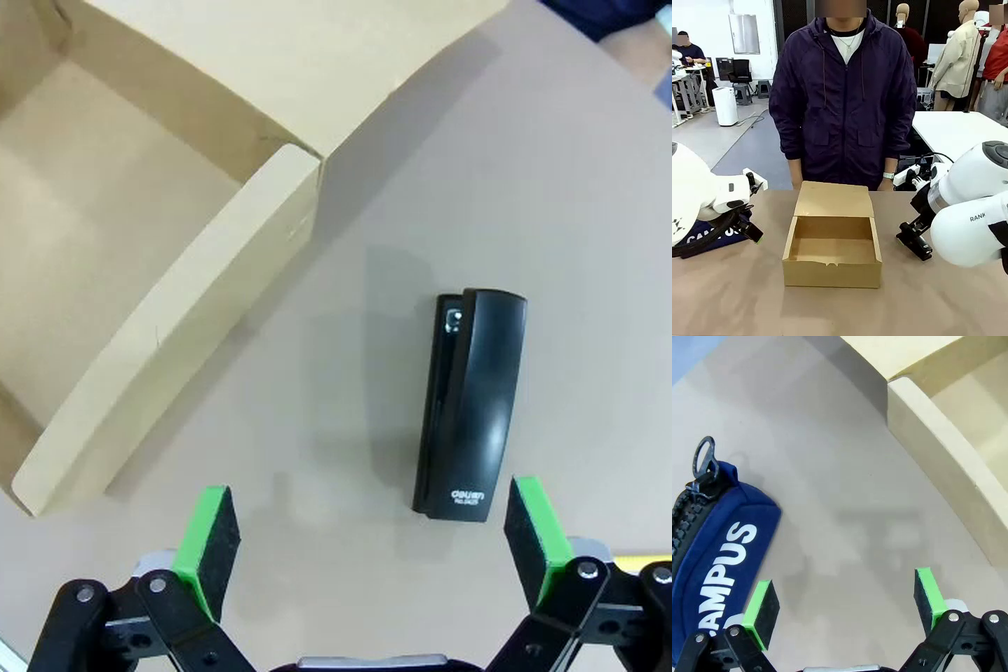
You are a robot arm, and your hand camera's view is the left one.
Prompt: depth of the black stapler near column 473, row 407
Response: It's roughly 0.227 meters from the lens.

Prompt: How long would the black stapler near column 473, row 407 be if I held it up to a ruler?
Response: Approximately 0.109 meters.

